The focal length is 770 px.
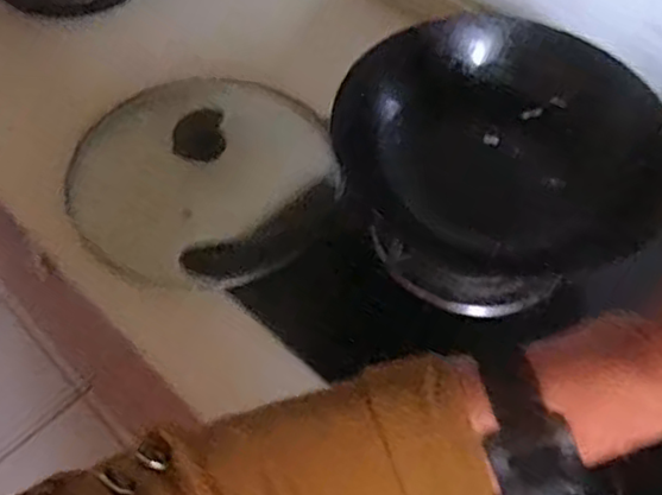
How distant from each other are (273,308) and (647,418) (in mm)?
463

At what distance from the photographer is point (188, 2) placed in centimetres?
112.4

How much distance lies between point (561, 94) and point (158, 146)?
458 millimetres

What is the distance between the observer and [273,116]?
0.924 m

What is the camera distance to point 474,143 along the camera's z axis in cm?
82.7

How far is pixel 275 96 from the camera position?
0.919 meters

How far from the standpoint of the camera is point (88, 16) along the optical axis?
3.558 feet

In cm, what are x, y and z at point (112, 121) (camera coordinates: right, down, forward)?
(-26.6, -15.4, 89.9)

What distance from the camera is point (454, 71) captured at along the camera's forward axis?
83.0 cm

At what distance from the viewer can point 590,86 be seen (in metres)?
0.822

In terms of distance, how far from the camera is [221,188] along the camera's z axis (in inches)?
36.81

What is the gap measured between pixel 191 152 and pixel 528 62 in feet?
1.231

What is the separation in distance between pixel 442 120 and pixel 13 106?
84.2 cm

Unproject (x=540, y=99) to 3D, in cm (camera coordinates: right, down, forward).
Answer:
(22.2, -16.3, 83.8)

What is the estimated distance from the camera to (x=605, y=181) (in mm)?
812

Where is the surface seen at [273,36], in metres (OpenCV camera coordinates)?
(-0.089, -0.329, 1.151)
